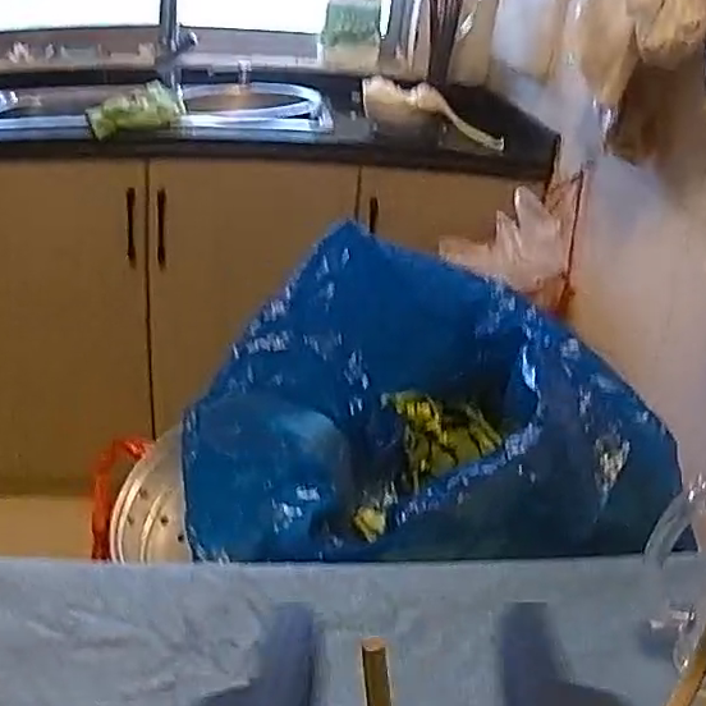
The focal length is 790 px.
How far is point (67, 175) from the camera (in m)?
1.20
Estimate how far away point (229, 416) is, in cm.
66.7
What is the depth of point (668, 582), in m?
0.54
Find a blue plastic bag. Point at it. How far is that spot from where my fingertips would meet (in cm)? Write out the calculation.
Where the fingertips would meet: pixel (410, 629), depth ≈ 13.1 cm
Blue plastic bag: pixel (290, 434), depth ≈ 70.3 cm
Forward = object depth − fingertip depth = 70.3 − 13.1 = 57.2 cm
Right of the fingertips ≈ -10.9 cm
Down from the fingertips ≈ -2.6 cm
Distance = √(forward² + right² + down²) = √(57.2² + (-10.9)² + (-2.6)²) = 58.3 cm
